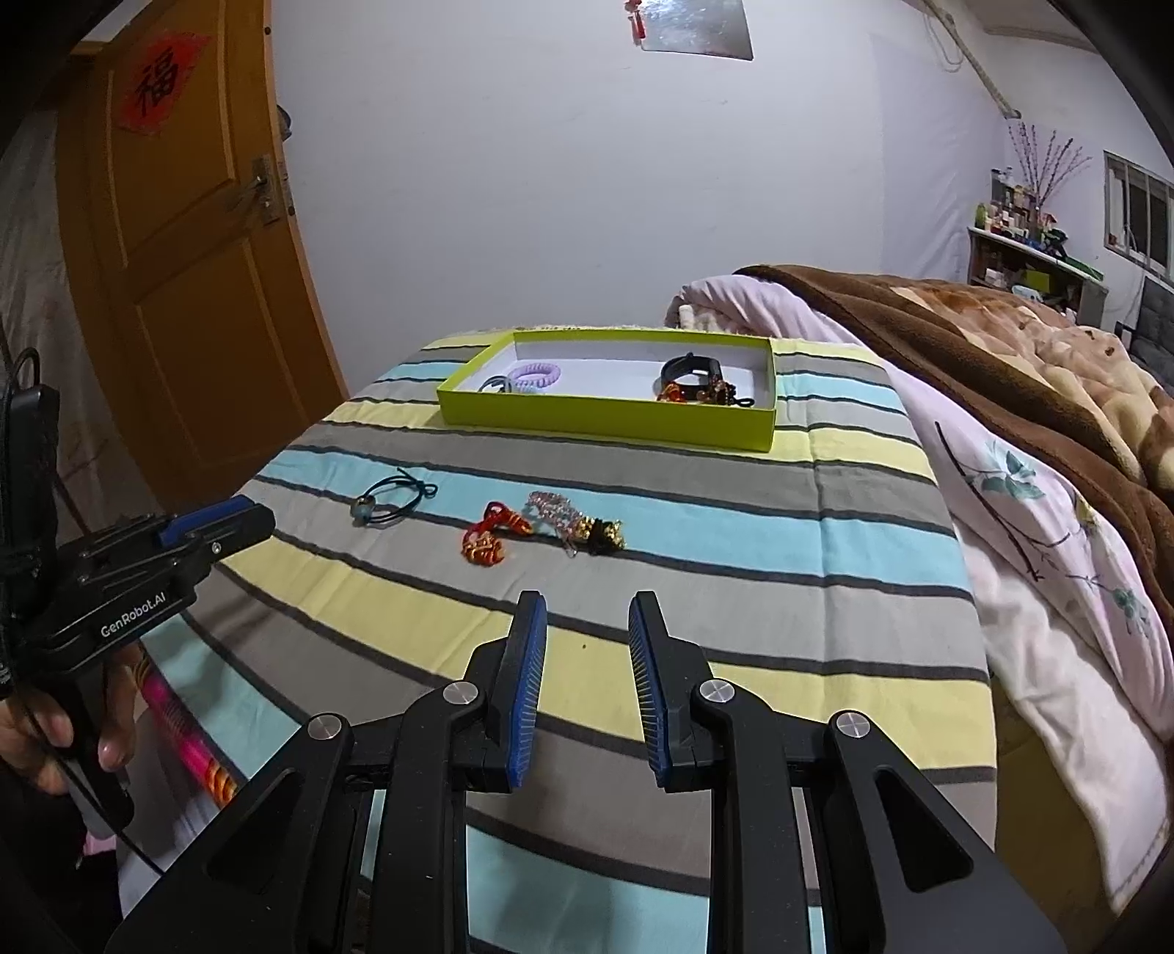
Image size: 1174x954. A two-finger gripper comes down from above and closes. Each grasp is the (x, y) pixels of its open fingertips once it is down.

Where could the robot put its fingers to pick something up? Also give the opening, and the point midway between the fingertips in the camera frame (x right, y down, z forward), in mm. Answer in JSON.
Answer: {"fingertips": [[580, 572], [632, 509]], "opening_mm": 56, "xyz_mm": [14, 26, 253]}

